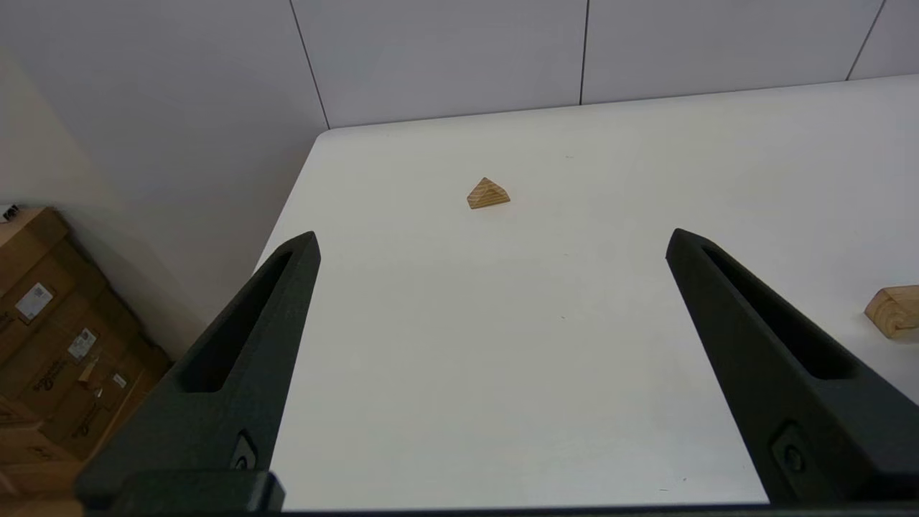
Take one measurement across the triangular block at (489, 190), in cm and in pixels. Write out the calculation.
Physical size ≈ 4.2 cm
Opposite edges: (468, 195), (503, 188)
Apparent size = √((503 - 468)² + (195 - 188)²) = 36 px
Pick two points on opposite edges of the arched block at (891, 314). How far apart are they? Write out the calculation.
Physical size ≈ 4.3 cm
Opposite edges: (891, 286), (891, 339)
Apparent size = 339 - 286 = 53 px
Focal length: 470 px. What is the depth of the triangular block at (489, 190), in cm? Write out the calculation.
Depth = focal length · physical size / apparent size = 470 · 4.2 / 36 = 54.8 cm
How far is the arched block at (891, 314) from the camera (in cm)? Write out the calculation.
Depth = focal length · physical size / apparent size = 470 · 4.3 / 53 = 38.1 cm
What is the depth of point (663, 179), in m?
0.553
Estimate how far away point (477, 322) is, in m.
0.415
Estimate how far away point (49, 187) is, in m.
0.810
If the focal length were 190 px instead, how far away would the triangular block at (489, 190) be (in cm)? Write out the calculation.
Depth = focal length · physical size / apparent size = 190 · 4.2 / 36 = 22.2 cm
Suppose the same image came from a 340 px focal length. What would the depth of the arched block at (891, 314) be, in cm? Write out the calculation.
Depth = focal length · physical size / apparent size = 340 · 4.3 / 53 = 27.6 cm
